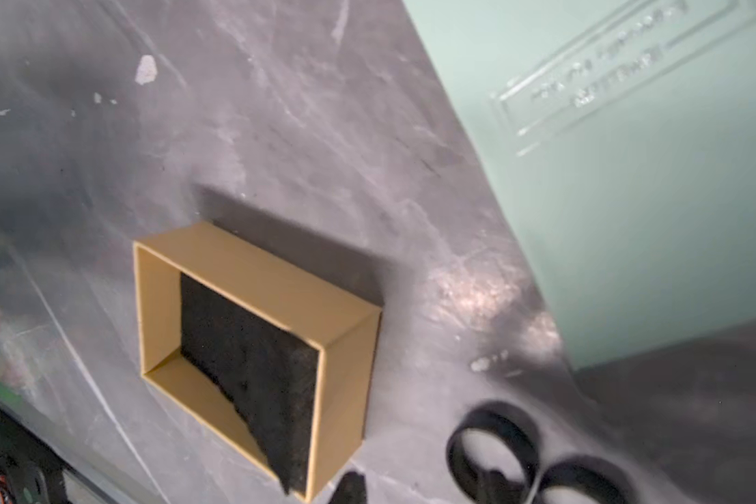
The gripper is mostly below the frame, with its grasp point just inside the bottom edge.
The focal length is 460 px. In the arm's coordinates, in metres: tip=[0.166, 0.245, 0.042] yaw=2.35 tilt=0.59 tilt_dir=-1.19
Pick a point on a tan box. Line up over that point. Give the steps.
Tan box: pixel (289, 298)
Where the gripper would land: (475, 412)
Offset right in the image ≈ -0.048 m
Offset up in the image ≈ 0.026 m
Image right, in the arm's axes = (cos(yaw), sin(yaw)) = (cos(2.35), sin(2.35)) = (-0.703, 0.711)
Image up, in the arm's axes = (-sin(yaw), cos(yaw)) = (-0.711, -0.703)
Move = offset right × image right + offset up × image up = -0.048 × (-0.703, 0.711) + 0.026 × (-0.711, -0.703) = (0.015, -0.052) m
New position = tip + move = (0.166, 0.245) + (0.015, -0.052) = (0.181, 0.193) m
Length of the move = √(0.015² + (-0.052)²) = 0.054 m
Lined up to begin with (within 0.02 m)? 0.054 ≥ 0.02, so no
